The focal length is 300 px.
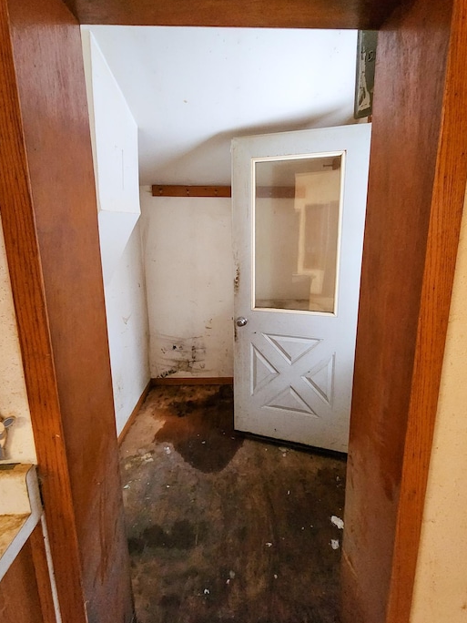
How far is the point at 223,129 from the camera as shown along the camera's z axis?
4.98 feet

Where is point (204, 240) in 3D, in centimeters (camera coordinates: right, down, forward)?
(-23, -60, 242)

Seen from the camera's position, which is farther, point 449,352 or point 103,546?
point 103,546

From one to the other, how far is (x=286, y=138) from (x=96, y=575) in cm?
172

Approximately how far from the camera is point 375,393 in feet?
2.21

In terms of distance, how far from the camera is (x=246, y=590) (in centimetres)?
117

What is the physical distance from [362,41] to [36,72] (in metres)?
0.87

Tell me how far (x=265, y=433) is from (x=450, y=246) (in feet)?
5.71

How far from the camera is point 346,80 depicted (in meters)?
1.12

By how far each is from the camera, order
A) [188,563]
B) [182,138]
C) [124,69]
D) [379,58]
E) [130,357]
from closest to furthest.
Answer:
[379,58]
[124,69]
[188,563]
[182,138]
[130,357]

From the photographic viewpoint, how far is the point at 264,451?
1882 millimetres

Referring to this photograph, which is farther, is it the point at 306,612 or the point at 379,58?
the point at 306,612

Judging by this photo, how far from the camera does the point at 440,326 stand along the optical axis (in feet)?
1.52

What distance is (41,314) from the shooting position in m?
0.50

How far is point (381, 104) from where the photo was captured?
619 millimetres

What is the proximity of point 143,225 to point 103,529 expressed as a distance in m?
2.05

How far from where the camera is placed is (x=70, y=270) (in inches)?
23.5

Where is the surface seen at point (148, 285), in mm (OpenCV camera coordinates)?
(-709, -234, 2530)

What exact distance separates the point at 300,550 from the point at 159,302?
188cm

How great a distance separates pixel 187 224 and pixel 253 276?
99 cm

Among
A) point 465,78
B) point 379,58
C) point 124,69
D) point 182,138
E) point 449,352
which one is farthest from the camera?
point 182,138

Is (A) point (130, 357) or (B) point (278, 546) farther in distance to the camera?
(A) point (130, 357)

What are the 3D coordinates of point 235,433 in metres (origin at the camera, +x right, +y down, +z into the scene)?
(0.02, 0.79, 2.05)
